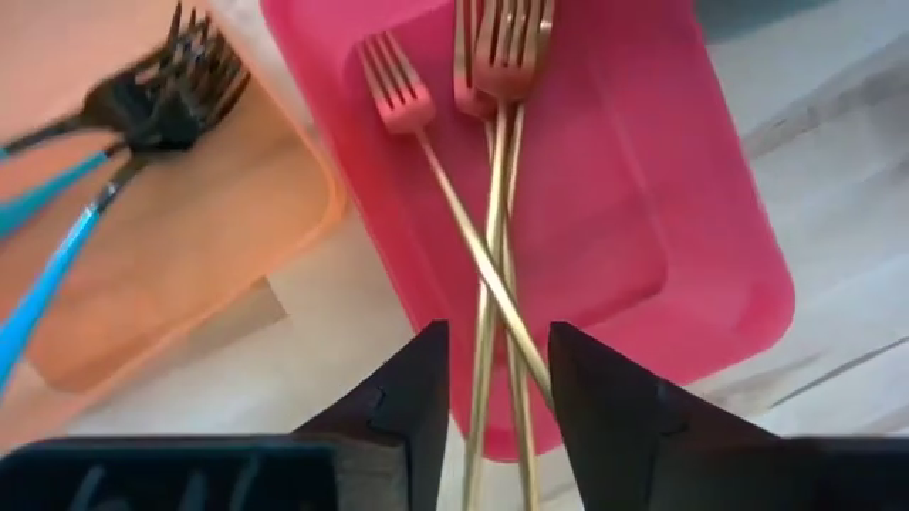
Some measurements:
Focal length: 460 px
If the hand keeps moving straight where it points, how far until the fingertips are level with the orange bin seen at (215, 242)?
10.5 centimeters
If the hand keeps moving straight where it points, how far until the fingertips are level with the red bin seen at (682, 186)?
9.4 centimeters
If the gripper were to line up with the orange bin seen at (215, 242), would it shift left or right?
left
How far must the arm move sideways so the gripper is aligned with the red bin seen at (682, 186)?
right: 8.3 centimeters
